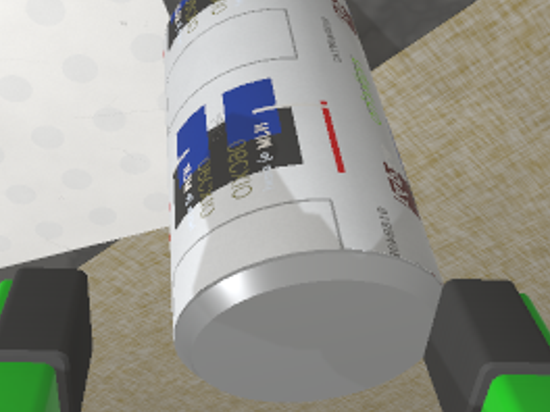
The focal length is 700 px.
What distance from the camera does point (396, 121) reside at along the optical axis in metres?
1.184

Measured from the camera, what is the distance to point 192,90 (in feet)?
0.632

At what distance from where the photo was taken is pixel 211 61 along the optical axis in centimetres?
19.3

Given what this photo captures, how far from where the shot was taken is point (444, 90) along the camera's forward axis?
1144mm

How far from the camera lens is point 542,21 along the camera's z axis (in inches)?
41.91

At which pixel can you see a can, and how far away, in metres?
[286, 196], 0.155 metres

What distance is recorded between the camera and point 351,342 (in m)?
0.167

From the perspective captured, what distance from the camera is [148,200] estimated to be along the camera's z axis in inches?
11.95

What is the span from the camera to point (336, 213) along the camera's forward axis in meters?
0.153
